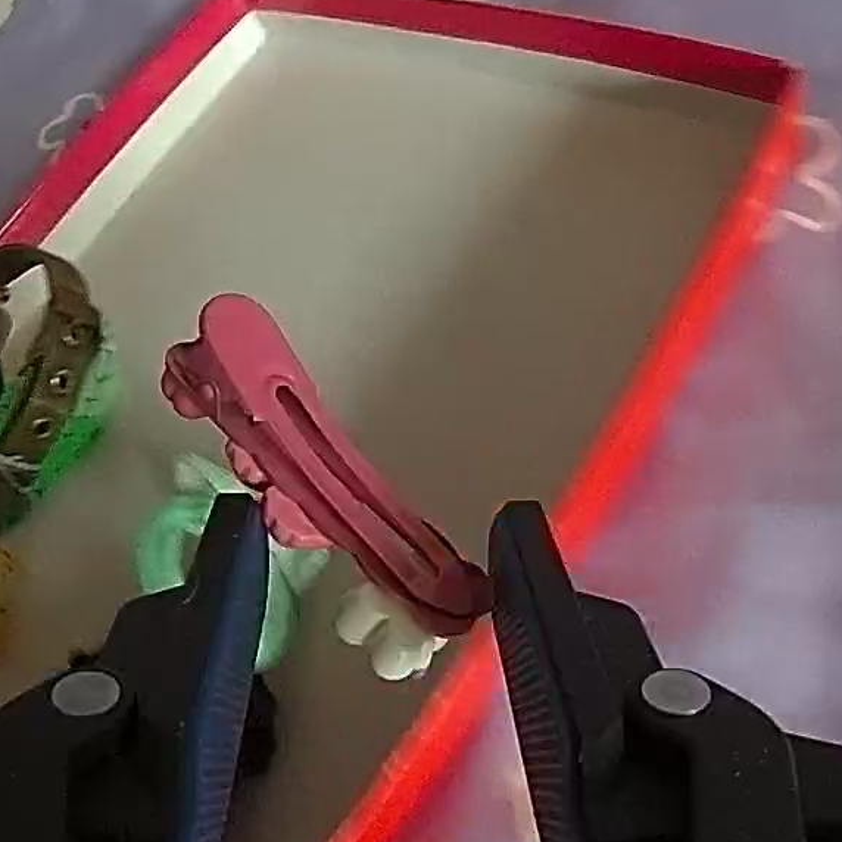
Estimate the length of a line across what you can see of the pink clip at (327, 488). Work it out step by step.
Physical size ≈ 5.6 cm
Edge pixels: (198, 333), (447, 633)
Size in pixels = √((447 − 198)² + (633 − 333)²) = 390 px
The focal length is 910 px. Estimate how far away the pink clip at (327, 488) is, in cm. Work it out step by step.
Depth = focal length × physical size / size in pixels = 910 × 5.6 / 390 = 13.1 cm
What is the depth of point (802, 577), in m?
0.157
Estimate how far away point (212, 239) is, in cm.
28.1
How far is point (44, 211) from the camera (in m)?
0.292
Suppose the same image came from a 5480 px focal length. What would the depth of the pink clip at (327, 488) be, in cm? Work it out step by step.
Depth = focal length × physical size / size in pixels = 5480 × 5.6 / 390 = 78.7 cm
